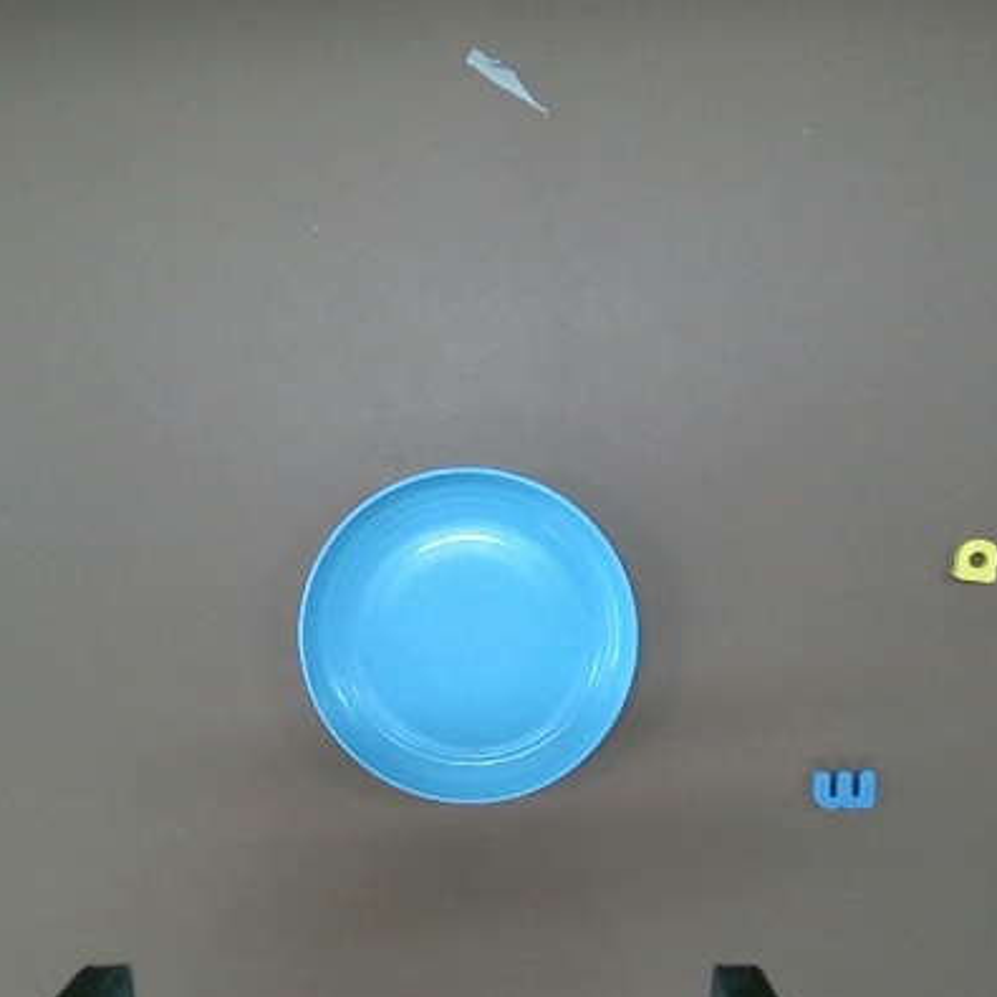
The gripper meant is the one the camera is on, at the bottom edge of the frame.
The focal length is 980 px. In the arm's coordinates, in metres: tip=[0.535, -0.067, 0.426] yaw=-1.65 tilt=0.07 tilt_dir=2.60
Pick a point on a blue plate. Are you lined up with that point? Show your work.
Blue plate: at (465, 607)
Where the gripper would land: (493, 611)
Error right in the image ≈ -0.017 m
Error up in the image ≈ 0.004 m
Image right, in the arm's axes = (cos(yaw), sin(yaw)) = (cos(-1.65), sin(-1.65)) = (-0.079, -0.997)
Image up, in the arm's axes = (-sin(yaw), cos(yaw)) = (0.997, -0.079)
Move = error right × image right + error up × image up = -0.017 × (-0.079, -0.997) + 0.004 × (0.997, -0.079) = (0.005, 0.017) m
Goal = tip + move = (0.535, -0.067) + (0.005, 0.017) = (0.540, -0.050) m
Length of the move = √(0.005² + 0.017²) = 0.018 m
Lined up (within 0.02 m)? 0.018 < 0.02, so yes
